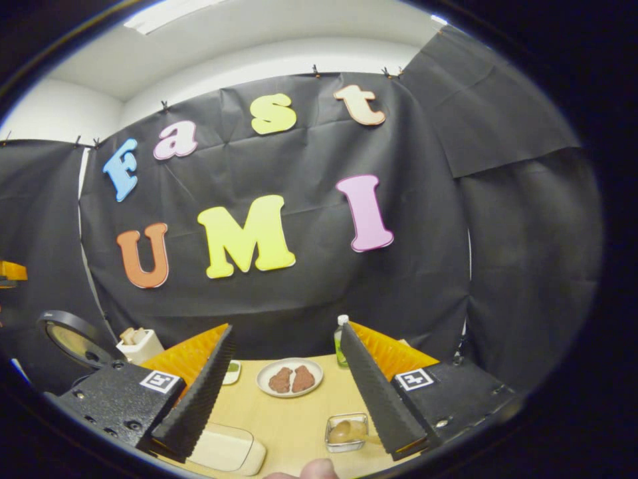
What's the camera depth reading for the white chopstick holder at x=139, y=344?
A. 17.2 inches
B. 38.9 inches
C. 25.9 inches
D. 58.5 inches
A
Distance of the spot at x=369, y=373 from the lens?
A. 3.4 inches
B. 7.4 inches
A
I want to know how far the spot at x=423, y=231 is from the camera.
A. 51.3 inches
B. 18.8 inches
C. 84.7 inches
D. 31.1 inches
D
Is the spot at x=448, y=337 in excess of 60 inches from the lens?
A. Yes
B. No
B
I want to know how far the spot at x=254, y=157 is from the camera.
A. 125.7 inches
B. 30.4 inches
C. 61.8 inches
B
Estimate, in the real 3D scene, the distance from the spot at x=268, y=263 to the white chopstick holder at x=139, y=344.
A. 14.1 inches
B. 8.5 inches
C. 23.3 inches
C
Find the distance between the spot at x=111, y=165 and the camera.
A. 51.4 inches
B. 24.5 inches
B
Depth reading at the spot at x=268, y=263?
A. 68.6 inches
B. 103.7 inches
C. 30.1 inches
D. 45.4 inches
C
